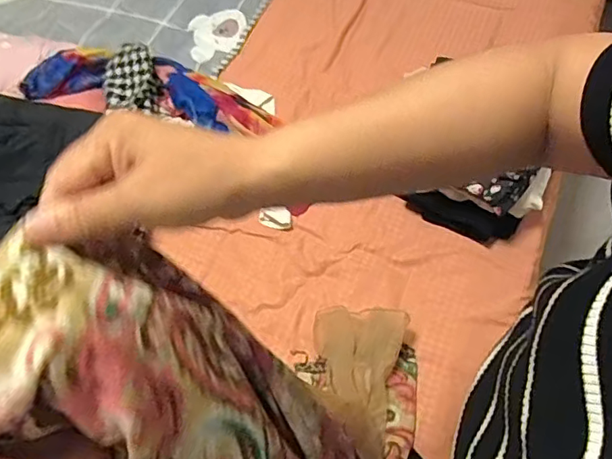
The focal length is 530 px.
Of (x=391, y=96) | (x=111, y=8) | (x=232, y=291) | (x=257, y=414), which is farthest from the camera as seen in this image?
(x=111, y=8)

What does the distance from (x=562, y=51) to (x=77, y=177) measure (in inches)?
11.31

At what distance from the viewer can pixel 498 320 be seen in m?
0.846

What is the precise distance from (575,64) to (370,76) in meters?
0.920

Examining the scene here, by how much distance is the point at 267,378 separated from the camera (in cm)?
41.5

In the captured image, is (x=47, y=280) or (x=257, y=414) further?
(x=257, y=414)

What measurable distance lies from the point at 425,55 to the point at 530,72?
0.933m

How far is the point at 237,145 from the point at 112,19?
48.25 inches

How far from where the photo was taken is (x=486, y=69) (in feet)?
0.995

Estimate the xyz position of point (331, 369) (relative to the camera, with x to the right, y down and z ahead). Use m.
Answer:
(0.047, 0.201, 0.828)

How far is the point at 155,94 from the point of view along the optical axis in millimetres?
1108

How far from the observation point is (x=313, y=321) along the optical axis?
896mm

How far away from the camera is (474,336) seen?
32.94 inches

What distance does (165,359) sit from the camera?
1.023ft

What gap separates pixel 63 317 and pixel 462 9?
119.0 cm

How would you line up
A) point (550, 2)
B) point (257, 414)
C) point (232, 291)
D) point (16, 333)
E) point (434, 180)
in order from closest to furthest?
point (16, 333) → point (434, 180) → point (257, 414) → point (232, 291) → point (550, 2)

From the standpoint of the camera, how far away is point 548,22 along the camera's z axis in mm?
1170

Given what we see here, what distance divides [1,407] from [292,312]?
66.0cm

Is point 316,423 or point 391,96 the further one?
point 316,423

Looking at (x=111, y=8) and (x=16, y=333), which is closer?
(x=16, y=333)

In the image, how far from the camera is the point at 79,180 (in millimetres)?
287

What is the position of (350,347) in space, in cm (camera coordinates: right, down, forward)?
(7.7, 17.3, 83.3)

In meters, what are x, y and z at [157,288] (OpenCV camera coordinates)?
(-0.079, 0.030, 0.321)
